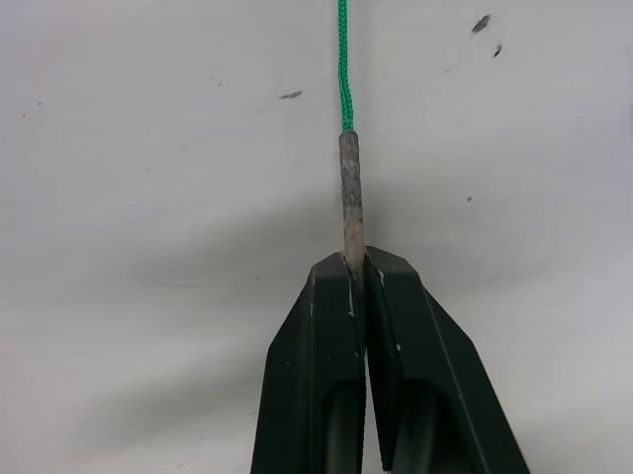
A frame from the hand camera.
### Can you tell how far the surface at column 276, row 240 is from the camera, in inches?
4.0 inches

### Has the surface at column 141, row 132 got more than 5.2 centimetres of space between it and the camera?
yes

